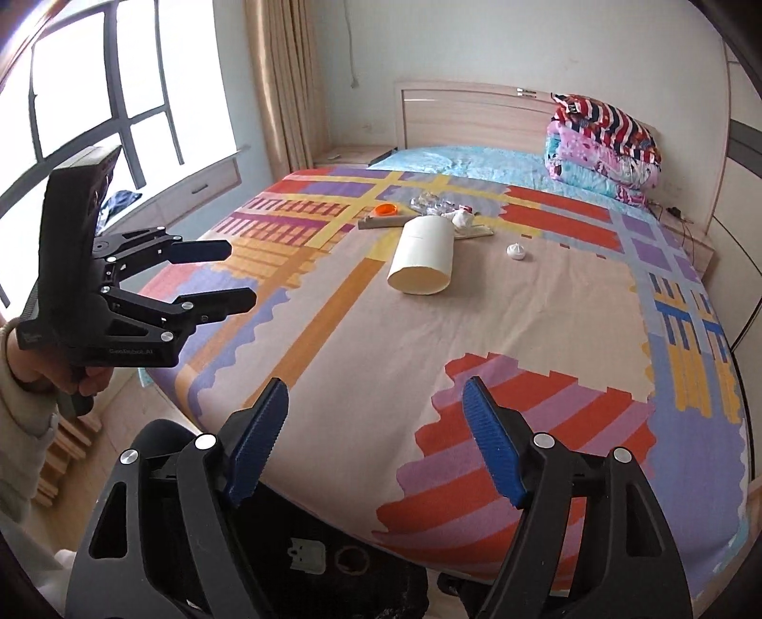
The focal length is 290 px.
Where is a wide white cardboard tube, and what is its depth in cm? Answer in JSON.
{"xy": [422, 263], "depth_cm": 24.8}
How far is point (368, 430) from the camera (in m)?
0.18
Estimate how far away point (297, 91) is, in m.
1.47
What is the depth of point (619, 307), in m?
0.22
